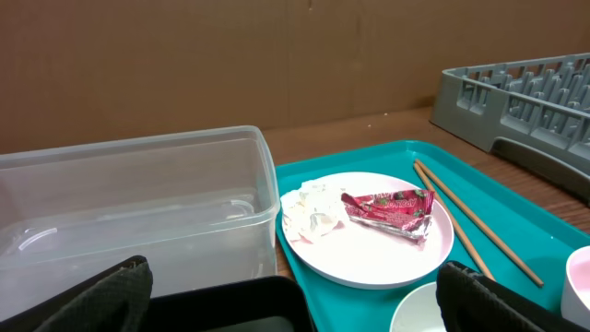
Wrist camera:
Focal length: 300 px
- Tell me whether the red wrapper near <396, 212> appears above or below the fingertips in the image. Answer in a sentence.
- The red wrapper near <396, 212> appears above the fingertips in the image.
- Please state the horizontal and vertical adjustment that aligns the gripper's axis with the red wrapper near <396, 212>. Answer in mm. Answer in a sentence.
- It's 110 millimetres right and 116 millimetres down.
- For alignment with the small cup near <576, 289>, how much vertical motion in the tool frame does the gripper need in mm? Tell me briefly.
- A correction of 109 millimetres down.
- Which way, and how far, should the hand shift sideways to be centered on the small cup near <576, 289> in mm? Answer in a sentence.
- It comes to 212 millimetres right.
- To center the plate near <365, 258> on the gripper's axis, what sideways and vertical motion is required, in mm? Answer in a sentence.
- It's 71 millimetres right and 147 millimetres down in the gripper's frame.
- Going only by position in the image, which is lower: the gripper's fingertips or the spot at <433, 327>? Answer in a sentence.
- In the image, the spot at <433, 327> appears lower than the gripper's fingertips.
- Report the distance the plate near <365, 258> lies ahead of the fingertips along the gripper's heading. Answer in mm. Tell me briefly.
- About 163 millimetres.
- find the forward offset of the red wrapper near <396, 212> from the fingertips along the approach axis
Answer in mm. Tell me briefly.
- Roughly 201 millimetres ahead of the tips.
